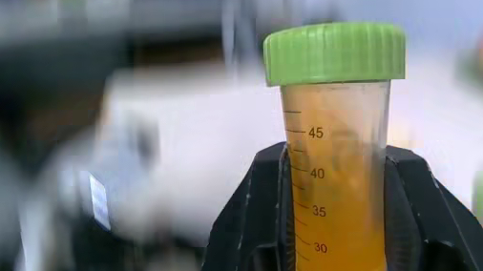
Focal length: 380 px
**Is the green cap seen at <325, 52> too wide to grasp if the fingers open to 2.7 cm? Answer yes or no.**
No

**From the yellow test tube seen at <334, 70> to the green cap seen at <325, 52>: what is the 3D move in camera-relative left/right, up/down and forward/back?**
Left 0.2 cm, up 0.3 cm, back 0.1 cm

